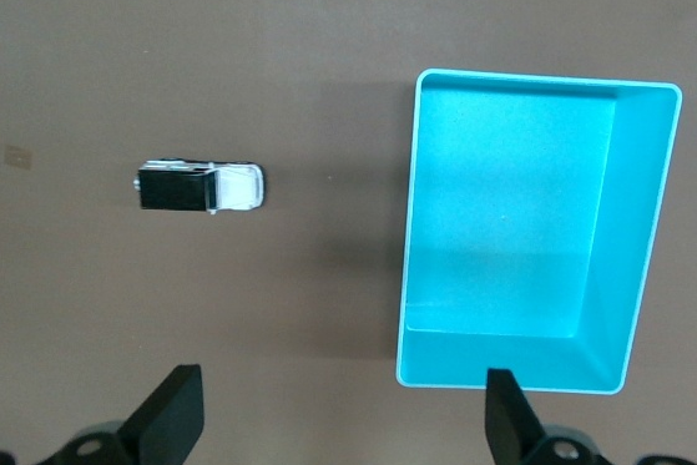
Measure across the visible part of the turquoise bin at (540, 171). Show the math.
Physical span ≈ 25.4 cm
Edges: (406, 225), (652, 242)
Apparent span = √((652 - 406)² + (242 - 225)²) = 247 px
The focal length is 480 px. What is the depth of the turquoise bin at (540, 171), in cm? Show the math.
Depth = focal length × physical span / apparent span = 480 × 25.4 / 247 = 49.4 cm
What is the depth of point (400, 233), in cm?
56.4
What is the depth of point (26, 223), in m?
0.558
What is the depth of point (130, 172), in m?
0.545
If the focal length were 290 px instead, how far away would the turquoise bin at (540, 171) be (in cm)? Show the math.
Depth = focal length × physical span / apparent span = 290 × 25.4 / 247 = 29.8 cm
